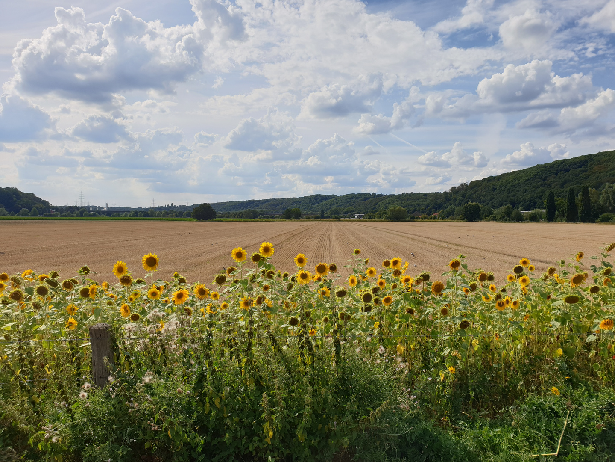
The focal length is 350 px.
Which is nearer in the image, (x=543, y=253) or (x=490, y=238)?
(x=543, y=253)

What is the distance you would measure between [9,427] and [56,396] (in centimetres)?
52

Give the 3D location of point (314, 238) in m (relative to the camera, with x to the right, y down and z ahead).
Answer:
(0.82, 0.87, 40.22)

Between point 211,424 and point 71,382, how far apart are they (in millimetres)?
1690

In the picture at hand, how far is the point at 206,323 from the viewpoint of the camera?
11.2 feet

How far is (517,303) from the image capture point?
5008 mm

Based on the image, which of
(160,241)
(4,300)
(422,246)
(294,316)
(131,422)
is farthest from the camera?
(160,241)

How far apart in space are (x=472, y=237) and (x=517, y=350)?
4211 cm

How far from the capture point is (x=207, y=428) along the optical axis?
11.1ft

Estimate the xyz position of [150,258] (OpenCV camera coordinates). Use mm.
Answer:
(-2310, 404, 5074)

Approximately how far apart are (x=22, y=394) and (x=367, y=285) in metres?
4.59

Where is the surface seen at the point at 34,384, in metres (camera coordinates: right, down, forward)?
(-3.04, 1.71, 3.85)

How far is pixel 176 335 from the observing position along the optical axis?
3594 millimetres

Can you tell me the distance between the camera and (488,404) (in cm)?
414

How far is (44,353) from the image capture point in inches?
167

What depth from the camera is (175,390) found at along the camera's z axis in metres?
3.06

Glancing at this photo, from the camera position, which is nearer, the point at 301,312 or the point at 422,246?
the point at 301,312

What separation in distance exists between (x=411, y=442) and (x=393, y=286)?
2329 mm

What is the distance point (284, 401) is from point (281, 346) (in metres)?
0.66

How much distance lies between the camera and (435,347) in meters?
4.50

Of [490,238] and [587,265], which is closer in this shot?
[587,265]

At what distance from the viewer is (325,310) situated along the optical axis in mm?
4461

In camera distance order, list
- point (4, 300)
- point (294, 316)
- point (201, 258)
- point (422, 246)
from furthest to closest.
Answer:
1. point (422, 246)
2. point (201, 258)
3. point (4, 300)
4. point (294, 316)
